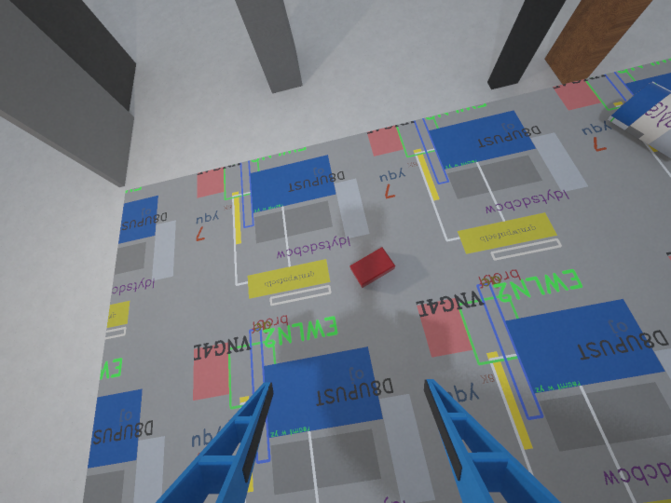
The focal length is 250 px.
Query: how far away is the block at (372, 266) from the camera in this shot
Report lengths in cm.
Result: around 20.7 cm
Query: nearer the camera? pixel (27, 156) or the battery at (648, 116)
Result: the battery at (648, 116)
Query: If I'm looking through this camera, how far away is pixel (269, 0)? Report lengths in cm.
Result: around 110.9 cm
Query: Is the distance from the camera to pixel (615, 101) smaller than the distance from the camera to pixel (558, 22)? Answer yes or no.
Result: yes
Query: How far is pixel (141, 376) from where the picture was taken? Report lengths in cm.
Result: around 21.6 cm
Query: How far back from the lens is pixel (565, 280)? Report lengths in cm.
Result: around 19.7 cm
